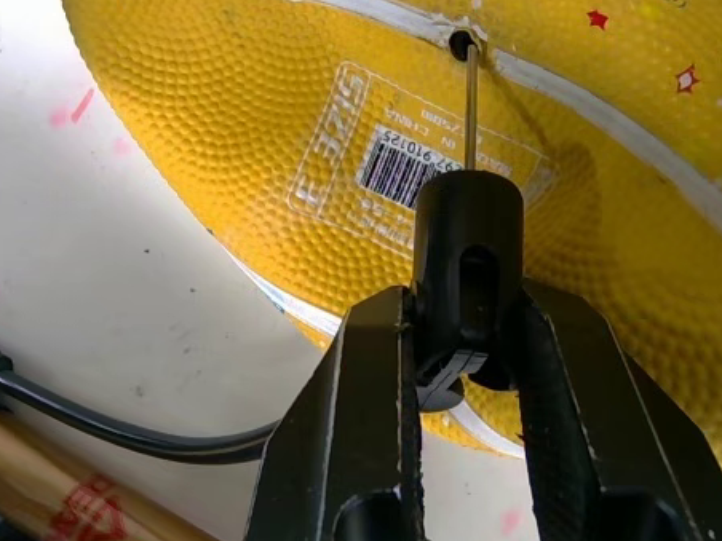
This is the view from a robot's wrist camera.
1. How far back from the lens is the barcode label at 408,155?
12.8 centimetres.
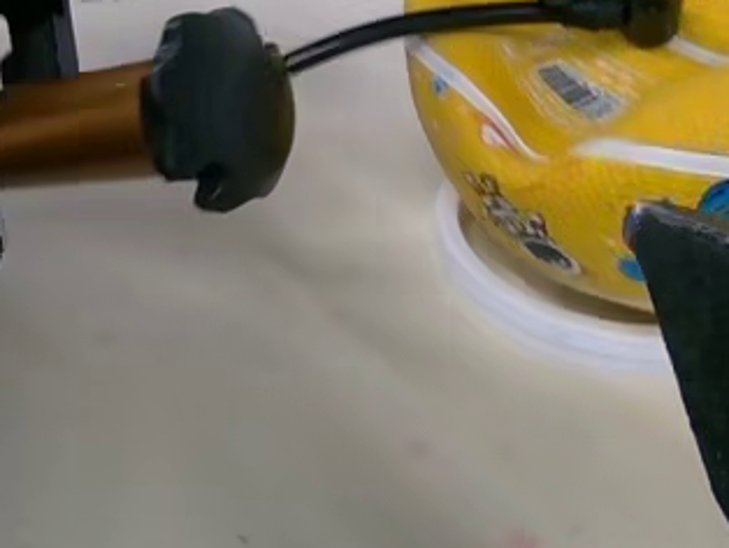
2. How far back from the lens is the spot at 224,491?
24.3 centimetres.
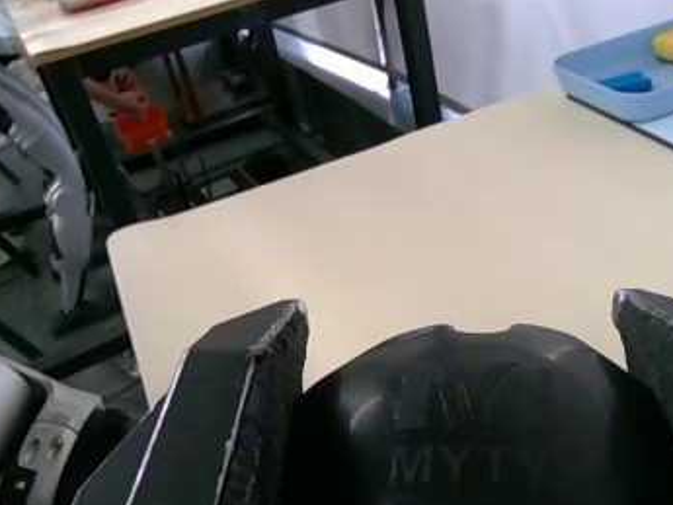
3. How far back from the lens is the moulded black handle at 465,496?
6.9 centimetres.
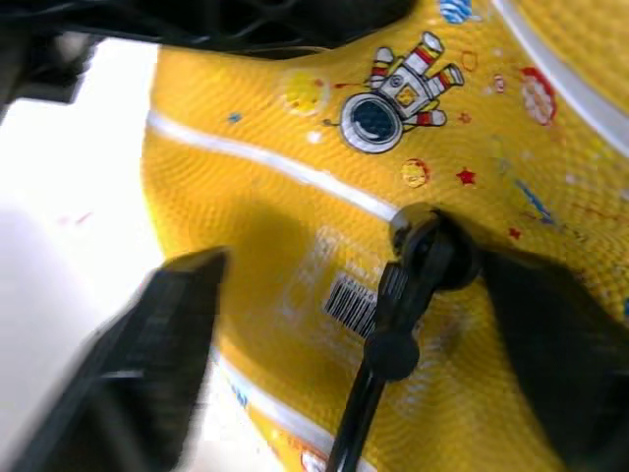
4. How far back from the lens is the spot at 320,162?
10.9 centimetres.
